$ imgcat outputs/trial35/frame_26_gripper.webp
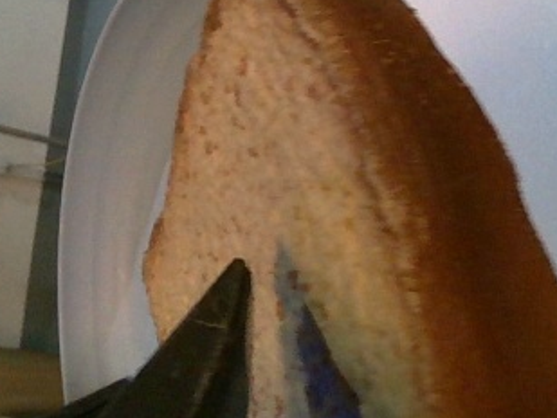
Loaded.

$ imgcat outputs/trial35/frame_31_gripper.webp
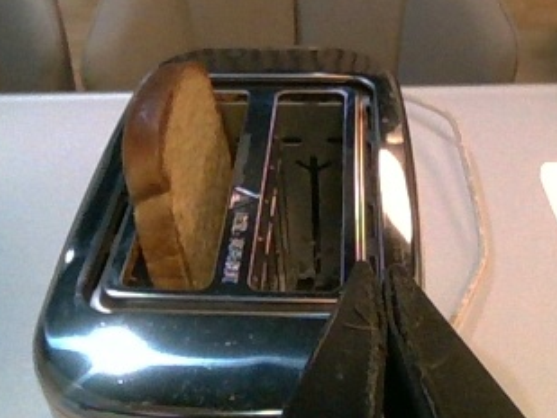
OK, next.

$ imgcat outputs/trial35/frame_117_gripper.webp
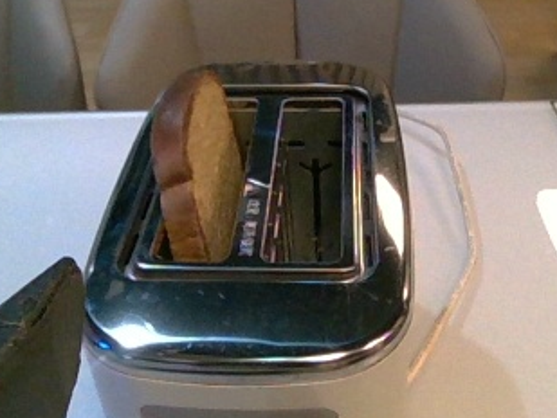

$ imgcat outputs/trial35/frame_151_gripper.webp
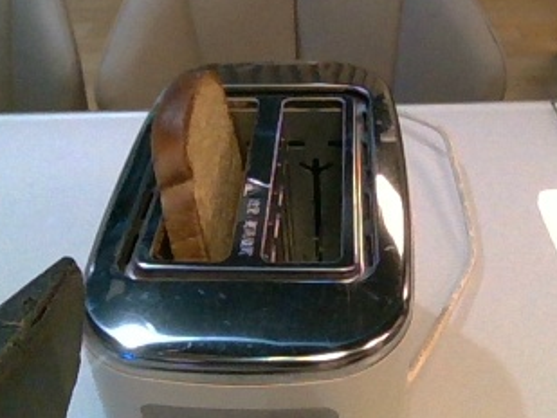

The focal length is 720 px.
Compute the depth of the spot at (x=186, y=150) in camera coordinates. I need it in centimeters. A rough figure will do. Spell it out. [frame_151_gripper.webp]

thirty-five centimetres

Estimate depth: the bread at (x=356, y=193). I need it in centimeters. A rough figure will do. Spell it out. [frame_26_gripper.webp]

seven centimetres

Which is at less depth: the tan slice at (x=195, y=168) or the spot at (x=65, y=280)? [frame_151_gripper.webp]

the spot at (x=65, y=280)

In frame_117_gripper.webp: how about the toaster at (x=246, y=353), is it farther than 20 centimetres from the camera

yes

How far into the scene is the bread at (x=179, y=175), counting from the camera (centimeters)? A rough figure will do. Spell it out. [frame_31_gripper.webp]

thirty-two centimetres

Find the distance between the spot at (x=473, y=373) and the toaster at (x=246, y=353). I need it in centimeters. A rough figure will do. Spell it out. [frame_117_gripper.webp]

twenty-seven centimetres

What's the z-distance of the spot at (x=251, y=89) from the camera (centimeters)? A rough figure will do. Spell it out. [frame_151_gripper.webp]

forty-five centimetres

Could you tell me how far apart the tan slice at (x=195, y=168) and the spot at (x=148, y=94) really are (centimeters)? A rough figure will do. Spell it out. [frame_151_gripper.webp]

fifty-two centimetres

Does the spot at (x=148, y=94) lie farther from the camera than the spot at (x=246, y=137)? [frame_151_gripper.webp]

yes

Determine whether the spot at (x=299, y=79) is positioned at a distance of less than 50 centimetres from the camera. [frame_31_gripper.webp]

yes

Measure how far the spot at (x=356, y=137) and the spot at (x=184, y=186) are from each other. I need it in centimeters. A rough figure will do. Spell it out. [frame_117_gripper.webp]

eleven centimetres

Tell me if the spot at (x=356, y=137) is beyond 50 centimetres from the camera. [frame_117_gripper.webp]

no

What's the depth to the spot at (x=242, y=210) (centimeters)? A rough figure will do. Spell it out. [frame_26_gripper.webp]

twelve centimetres

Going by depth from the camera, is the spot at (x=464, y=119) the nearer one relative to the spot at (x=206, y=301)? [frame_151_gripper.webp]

no

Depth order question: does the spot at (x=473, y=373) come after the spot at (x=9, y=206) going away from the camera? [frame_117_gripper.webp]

no

